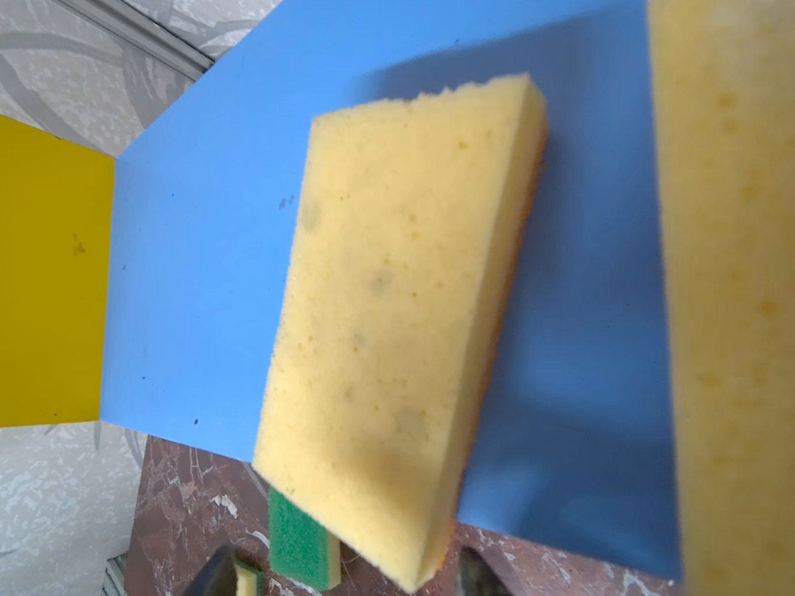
Which way should the rectangular sponge at pixel (784, 65) be pushed to move it toward the middle of the photo, right or left?
a. right
b. left
Answer:
b. left
Sweeping across the picture rightward, which of the rectangular sponge at pixel (784, 65) or the green sponge at pixel (304, 548) gets touched last?
a. the rectangular sponge
b. the green sponge
Answer:
a. the rectangular sponge
If depth is the z coordinate along the optical axis, pointing away from the lens, is the depth of the rectangular sponge at pixel (784, 65) lower than that of the pale sponge at pixel (422, 173)?
a. yes
b. no
Answer:
a. yes
If a flash went off at the camera, which object would its light reach last, the pale sponge at pixel (422, 173) or the rectangular sponge at pixel (784, 65)?
a. the rectangular sponge
b. the pale sponge
Answer:
b. the pale sponge
